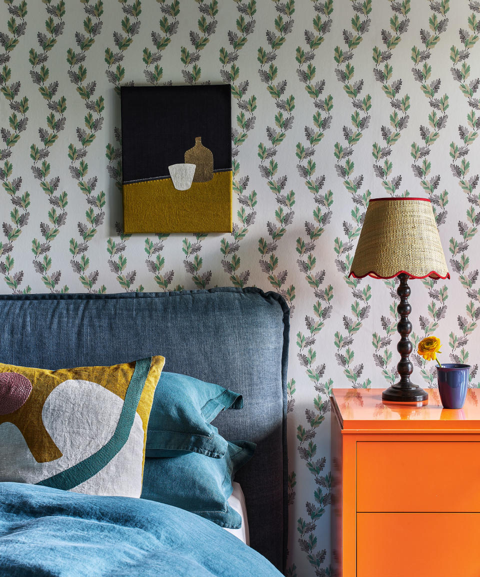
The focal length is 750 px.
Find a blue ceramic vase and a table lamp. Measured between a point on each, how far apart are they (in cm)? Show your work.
Blue ceramic vase: pixel (453, 384), depth ≈ 183.1 cm
Table lamp: pixel (404, 259), depth ≈ 184.1 cm
Gap across the image ≈ 32.7 cm
Depth gap = 184.1 − 183.1 = 1.0 cm
Distance = √(gap across the image² + depth gap²) = √(32.7² + 1.0²) = 32.7 cm
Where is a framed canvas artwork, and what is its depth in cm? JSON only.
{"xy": [176, 159], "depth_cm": 213.6}
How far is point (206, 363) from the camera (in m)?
1.969
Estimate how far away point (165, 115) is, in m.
2.133
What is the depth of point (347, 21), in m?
2.136
